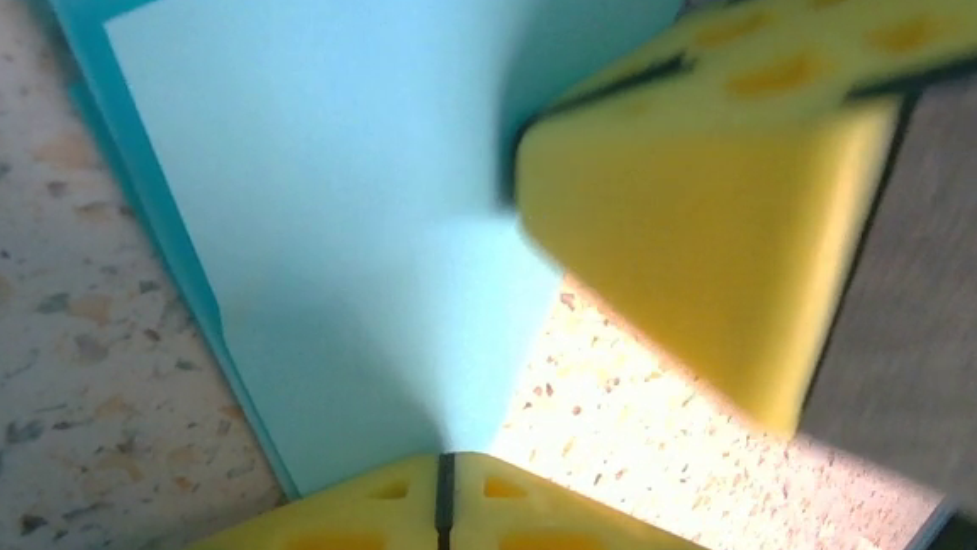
[request] Horizontal and vertical move so the jaws point at the paper located at 351,179 (centimetres)?
[reply] 1.0 centimetres left / 4.7 centimetres up
